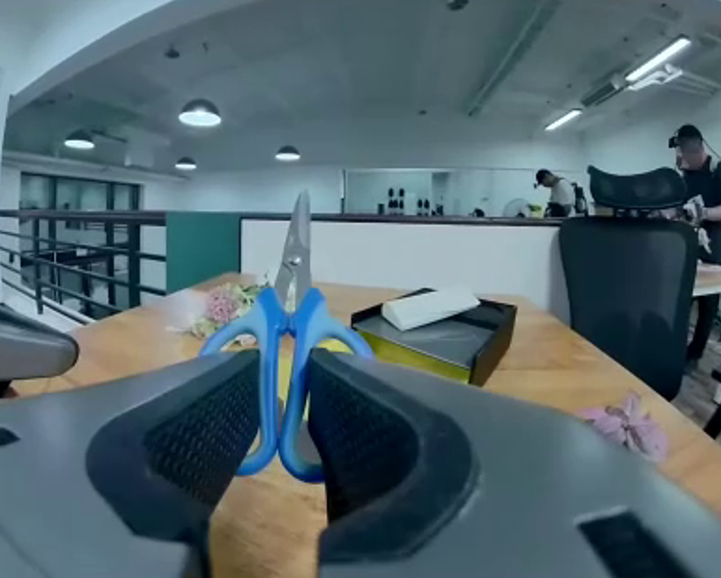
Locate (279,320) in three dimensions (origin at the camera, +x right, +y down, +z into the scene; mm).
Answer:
(-34, 15, 122)

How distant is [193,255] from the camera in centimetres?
102.6

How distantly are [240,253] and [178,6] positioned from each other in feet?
4.600

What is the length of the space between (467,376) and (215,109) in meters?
3.391

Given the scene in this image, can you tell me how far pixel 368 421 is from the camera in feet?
0.284

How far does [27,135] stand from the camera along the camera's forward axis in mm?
2105

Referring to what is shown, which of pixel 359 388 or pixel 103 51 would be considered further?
pixel 103 51

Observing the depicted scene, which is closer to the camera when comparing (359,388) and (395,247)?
(359,388)

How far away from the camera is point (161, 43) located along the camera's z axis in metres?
1.926

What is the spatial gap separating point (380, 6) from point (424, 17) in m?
0.569

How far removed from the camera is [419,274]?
925 mm

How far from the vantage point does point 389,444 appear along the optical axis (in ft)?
0.262

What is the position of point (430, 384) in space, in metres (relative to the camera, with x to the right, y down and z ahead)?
(0.021, 0.028, 0.088)

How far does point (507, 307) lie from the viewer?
536 mm

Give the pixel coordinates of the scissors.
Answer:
[286,332]

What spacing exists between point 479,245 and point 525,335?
0.364 m

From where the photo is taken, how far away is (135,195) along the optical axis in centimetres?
423.2
